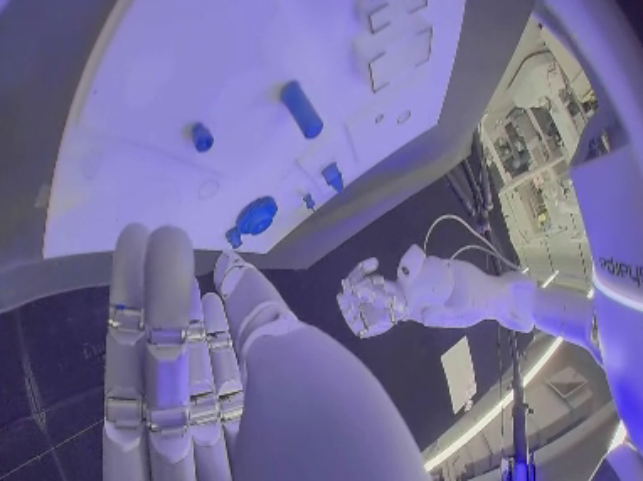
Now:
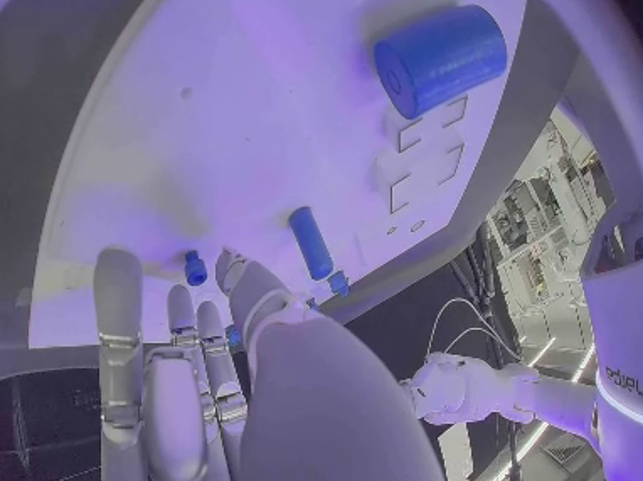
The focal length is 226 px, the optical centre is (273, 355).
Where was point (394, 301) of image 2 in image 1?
[392, 216]
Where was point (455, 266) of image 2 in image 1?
[452, 181]
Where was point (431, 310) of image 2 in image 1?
[430, 223]
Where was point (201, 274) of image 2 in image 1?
[207, 139]
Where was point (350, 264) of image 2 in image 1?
[343, 157]
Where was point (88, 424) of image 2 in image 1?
[99, 373]
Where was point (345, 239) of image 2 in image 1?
[335, 126]
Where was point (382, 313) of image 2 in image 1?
[381, 228]
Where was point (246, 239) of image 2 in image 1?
[244, 119]
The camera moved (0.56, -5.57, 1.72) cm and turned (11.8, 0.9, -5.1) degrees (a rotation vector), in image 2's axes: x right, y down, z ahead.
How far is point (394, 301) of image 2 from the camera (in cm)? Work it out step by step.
In image 1: (392, 216)
Lens distortion: too large to triangulate
Estimated depth ≈ 73.1 cm
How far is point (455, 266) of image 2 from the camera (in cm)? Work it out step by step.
In image 1: (452, 181)
Lens distortion: too large to triangulate
Estimated depth ≈ 60.1 cm
